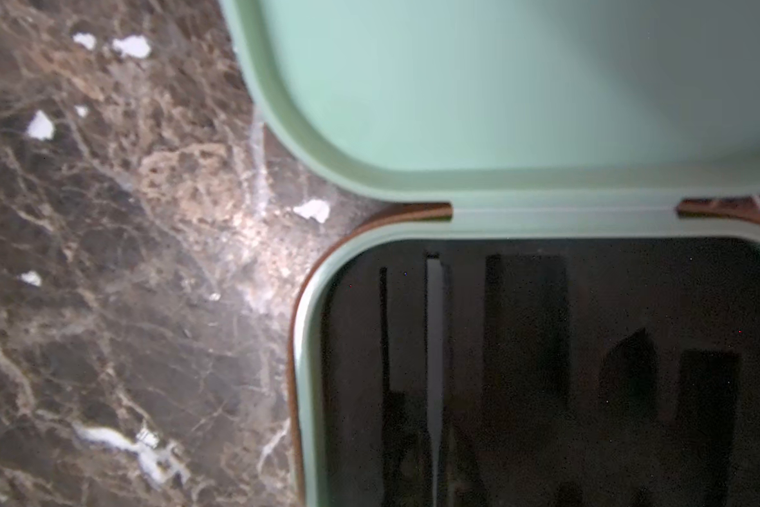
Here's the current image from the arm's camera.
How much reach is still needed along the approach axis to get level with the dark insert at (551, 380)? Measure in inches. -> The dark insert at (551, 380) is 0.6 in ahead.
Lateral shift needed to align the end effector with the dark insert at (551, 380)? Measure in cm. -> I'd say 2.9 cm to the right.
